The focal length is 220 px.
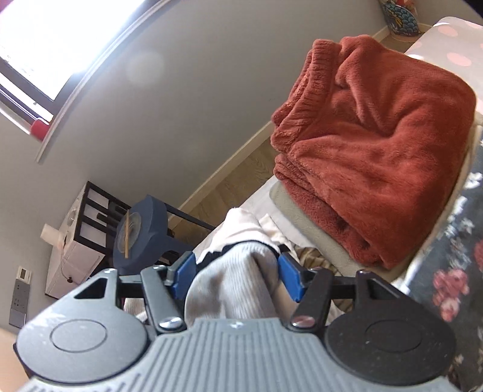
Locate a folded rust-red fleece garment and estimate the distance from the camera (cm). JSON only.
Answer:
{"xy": [377, 142], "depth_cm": 19.0}

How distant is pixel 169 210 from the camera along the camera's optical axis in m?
0.848

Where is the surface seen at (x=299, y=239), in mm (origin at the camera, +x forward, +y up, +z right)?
(297, -50, 84)

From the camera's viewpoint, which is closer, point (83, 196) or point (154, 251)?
point (154, 251)

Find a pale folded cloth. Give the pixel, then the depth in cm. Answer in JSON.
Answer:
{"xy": [305, 217], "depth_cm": 29.6}

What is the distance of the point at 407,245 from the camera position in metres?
0.159

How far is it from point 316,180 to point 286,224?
12.1 centimetres

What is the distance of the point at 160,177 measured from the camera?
1.160 m

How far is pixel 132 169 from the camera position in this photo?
3.479 feet

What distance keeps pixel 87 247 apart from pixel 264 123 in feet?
3.514

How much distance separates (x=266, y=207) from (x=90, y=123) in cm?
92.6

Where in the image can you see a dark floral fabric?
(453, 271)

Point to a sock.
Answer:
(233, 280)

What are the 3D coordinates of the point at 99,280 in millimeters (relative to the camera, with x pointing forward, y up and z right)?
(72, -30, -53)

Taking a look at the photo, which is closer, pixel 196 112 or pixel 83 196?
pixel 83 196

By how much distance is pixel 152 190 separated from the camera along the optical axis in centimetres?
118.3

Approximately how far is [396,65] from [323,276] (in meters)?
0.240

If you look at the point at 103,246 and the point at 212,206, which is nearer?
the point at 103,246

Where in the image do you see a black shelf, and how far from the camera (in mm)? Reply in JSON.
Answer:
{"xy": [91, 211], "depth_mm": 861}

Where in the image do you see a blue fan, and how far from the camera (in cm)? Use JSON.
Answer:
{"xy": [142, 232], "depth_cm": 68.0}

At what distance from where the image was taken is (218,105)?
104.3cm

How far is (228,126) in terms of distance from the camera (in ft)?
3.720

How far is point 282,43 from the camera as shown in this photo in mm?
929
